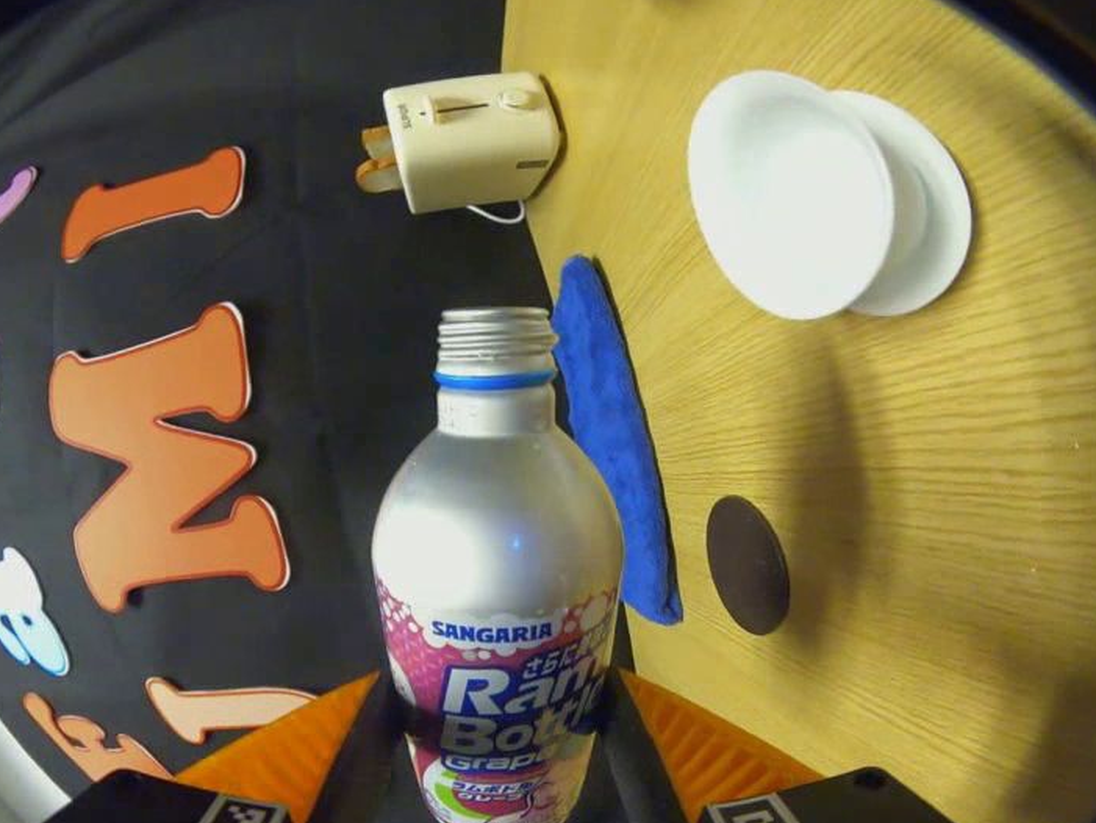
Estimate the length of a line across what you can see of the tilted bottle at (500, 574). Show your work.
Physical size ≈ 5.2 cm
Edges: (376, 589), (622, 560)
Size in pixels = √((622 - 376)² + (589 - 560)²) = 248 px
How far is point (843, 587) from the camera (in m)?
0.170
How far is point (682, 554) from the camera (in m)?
0.340
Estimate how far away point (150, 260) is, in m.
0.449
